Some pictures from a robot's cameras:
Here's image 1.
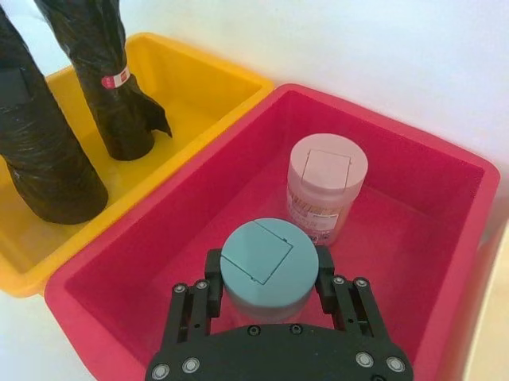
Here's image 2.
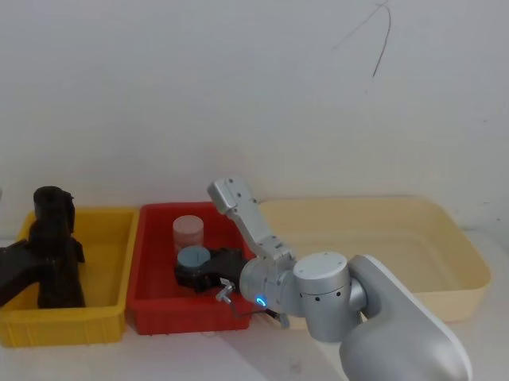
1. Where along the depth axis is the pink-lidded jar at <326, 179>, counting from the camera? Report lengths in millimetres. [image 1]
191 mm.
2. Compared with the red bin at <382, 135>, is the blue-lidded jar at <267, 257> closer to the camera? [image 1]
yep
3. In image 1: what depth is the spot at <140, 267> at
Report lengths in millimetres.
Estimated at 211 mm.
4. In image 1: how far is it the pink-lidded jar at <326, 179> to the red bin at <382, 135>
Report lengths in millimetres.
They're about 86 mm apart.
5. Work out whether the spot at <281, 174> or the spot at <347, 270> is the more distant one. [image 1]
The more distant is the spot at <281, 174>.
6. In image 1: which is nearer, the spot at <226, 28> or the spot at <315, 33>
Going with the spot at <315, 33>.
